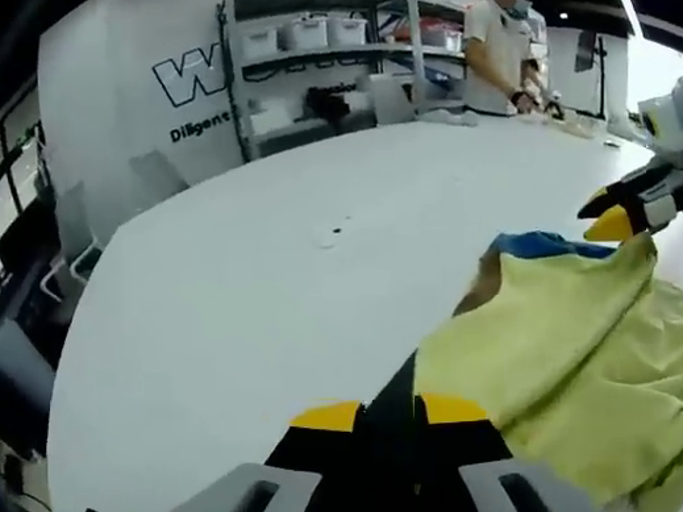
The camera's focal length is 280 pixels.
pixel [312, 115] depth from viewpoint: 81.5 inches
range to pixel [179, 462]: 5.3 inches
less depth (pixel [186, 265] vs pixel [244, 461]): pixel [244, 461]
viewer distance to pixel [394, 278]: 10.0 inches
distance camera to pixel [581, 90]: 102.4 inches
